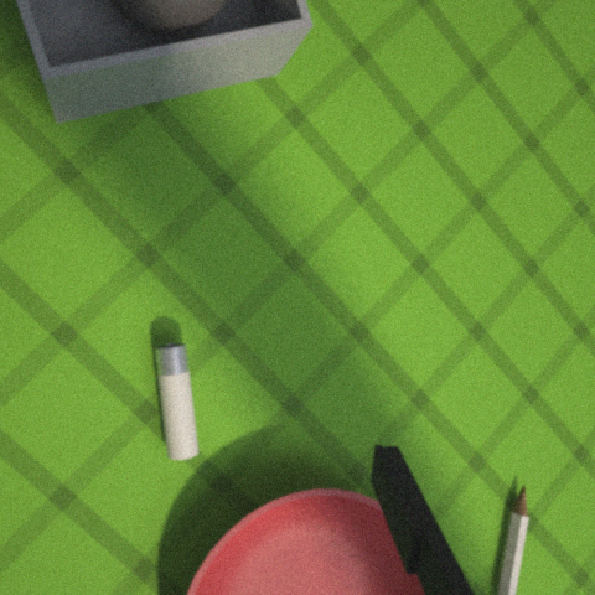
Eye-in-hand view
The approach depth from the fingertips to the battery @ (176, 401) is about 9.0 centimetres.
The along-axis distance from the fingertips to pixel (149, 492) works out to 8.4 centimetres.
